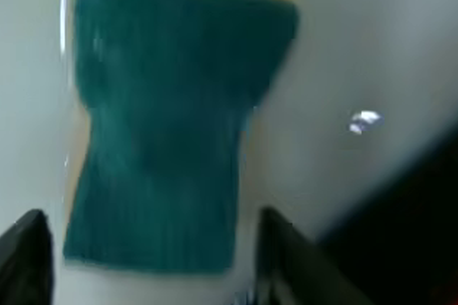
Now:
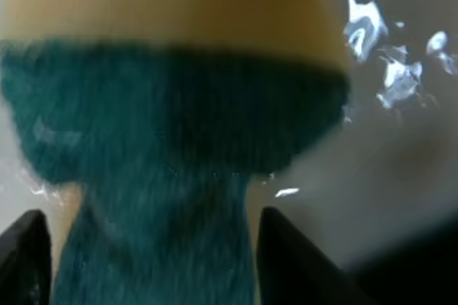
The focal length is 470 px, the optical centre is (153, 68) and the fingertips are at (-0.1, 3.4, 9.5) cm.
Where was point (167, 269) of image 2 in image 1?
[172, 191]
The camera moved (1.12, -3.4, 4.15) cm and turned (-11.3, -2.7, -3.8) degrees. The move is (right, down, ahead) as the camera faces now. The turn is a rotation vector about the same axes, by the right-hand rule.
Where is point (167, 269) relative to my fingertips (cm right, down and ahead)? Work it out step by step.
Same point in image 1: (172, 191)
Lens distortion: small
With the camera's turn undone = (172, 191) rotated by (11.3, 2.7, 3.8) degrees = (188, 98)
Shift in y = 98 - 269 = -171 px
Pixels from centre = 98 - 68 = 30 px
Depth = (focal length * move down - pixels from centre * move ahead) / shift = (470 * (-3.4) - 30 * 4.15) / (-171) = (-1598 - 124.5) / (-171) = -1722.5 / (-171) = 10.1 cm
Right of the camera = (x - centre x) * depth / focal length = (167 - 153) * 10.1 / 470 = 0.3 cm
Down from the camera = (y - centre y) * depth / focal length = (269 - 68) * 10.1 / 470 = 4.3 cm
Offset = (right, down, depth) - fingertips = (0.3, 4.3, 10.1) - (-0.1, 3.4, 9.5) = (0.4, 0.9, 0.6) cm
If I closed now, would that point be between the fingertips? maybe
